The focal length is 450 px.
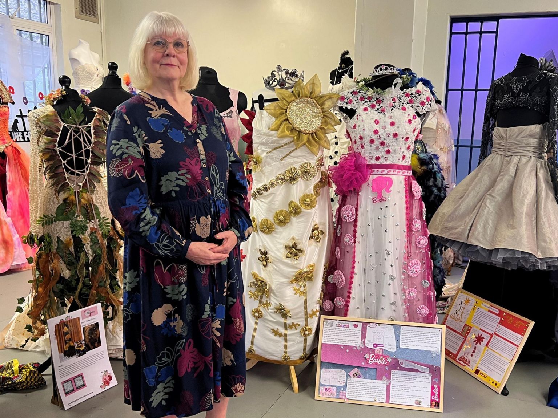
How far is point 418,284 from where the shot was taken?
237cm

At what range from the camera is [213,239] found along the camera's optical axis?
1.47 metres

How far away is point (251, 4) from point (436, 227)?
15.3 ft

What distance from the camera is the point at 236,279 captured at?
1.57 meters

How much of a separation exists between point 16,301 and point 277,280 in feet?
8.17

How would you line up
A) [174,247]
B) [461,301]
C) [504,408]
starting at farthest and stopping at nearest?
1. [461,301]
2. [504,408]
3. [174,247]

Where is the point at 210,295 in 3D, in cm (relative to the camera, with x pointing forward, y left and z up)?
(148, 22, -28)

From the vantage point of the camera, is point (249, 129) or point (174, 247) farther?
point (249, 129)

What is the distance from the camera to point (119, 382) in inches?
99.8

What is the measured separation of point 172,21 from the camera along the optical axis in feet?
4.53

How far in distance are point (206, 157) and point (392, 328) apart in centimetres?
140

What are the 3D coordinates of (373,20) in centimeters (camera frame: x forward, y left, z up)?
(400, -84, 168)

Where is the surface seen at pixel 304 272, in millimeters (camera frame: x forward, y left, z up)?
(2334, -131, -330)

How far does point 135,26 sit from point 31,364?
17.7 feet

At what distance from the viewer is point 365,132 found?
7.72 ft

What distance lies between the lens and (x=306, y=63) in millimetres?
5739

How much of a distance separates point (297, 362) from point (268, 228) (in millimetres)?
724

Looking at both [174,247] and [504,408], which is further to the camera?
[504,408]

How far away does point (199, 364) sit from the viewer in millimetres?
1487

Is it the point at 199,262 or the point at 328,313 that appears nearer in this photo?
the point at 199,262

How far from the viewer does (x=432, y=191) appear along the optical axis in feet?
8.81

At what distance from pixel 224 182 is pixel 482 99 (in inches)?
164

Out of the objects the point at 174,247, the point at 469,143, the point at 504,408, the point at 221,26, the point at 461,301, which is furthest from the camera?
the point at 221,26
